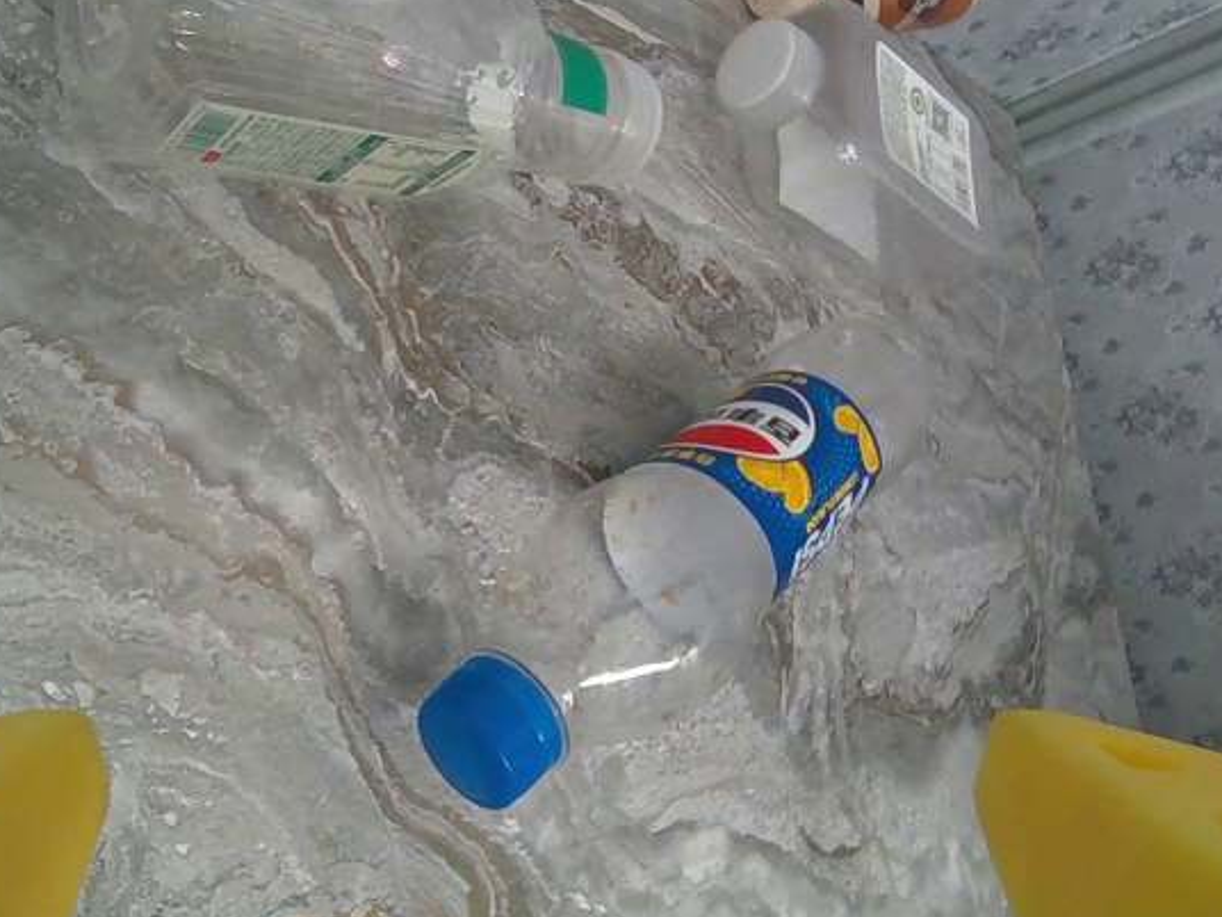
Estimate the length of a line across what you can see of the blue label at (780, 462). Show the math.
True span ≈ 5.0 cm
Edge pixels: (726, 404), (839, 525)
Apparent span = √((839 − 726)² + (525 − 404)²) = 166 px
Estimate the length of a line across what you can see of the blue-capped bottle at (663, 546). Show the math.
True span ≈ 5.6 cm
Edge pixels: (601, 484), (754, 637)
Apparent span = √((754 − 601)² + (637 − 484)²) = 216 px
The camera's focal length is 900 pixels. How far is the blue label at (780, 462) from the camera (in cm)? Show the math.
Distance from the camera = focal length × true span ÷ apparent span = 900 × 5.0 ÷ 166 = 27.1 cm
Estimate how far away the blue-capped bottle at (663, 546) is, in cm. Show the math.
Distance from the camera = focal length × true span ÷ apparent span = 900 × 5.6 ÷ 216 = 23.3 cm
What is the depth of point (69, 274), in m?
0.194
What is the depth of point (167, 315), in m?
0.207
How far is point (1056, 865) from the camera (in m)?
0.080
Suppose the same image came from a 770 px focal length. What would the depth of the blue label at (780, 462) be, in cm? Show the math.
Distance from the camera = focal length × true span ÷ apparent span = 770 × 5.0 ÷ 166 = 23.2 cm
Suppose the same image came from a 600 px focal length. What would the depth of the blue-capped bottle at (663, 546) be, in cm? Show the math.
Distance from the camera = focal length × true span ÷ apparent span = 600 × 5.6 ÷ 216 = 15.6 cm
